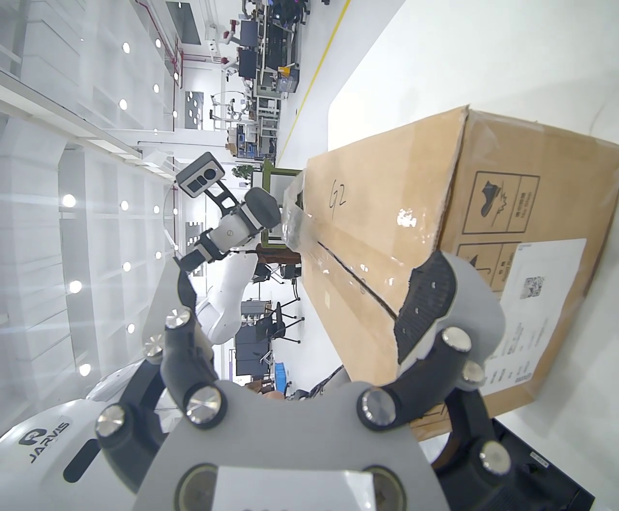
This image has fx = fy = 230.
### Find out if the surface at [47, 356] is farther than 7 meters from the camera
no

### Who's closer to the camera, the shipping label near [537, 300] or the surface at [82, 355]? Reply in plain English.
It's the shipping label near [537, 300].

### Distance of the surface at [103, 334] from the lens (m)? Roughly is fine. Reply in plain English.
Estimated at 4.6 meters.

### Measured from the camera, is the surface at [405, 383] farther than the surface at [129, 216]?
no

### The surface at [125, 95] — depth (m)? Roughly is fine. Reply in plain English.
Approximately 4.9 meters.

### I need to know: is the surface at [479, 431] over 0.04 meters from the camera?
yes

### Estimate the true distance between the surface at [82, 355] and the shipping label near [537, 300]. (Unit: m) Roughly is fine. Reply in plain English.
Approximately 6.3 meters.

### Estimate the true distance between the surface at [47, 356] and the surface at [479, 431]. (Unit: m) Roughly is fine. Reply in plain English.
I get 5.9 meters.

